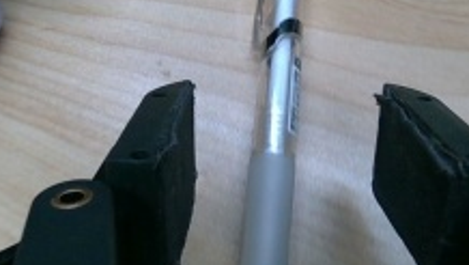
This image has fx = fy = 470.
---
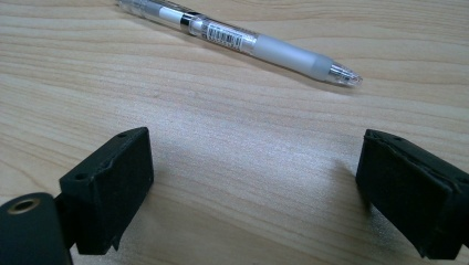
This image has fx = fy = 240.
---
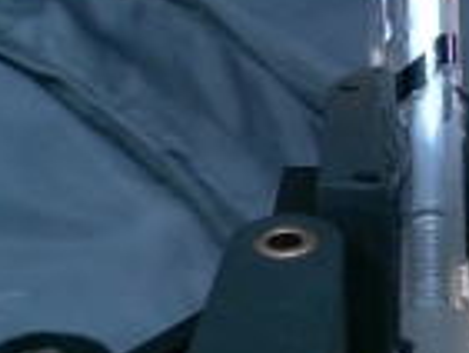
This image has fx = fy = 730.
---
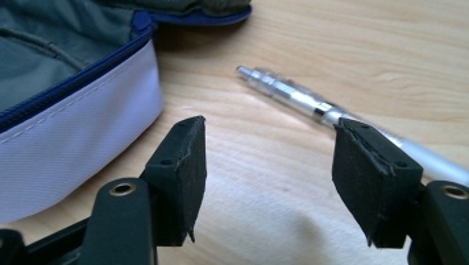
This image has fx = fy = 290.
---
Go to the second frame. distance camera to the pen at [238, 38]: 4.8 inches.
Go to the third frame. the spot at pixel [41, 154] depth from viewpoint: 7.7 inches.
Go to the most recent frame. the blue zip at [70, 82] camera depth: 4.1 inches.
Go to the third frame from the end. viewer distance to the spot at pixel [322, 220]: 3.7 inches.
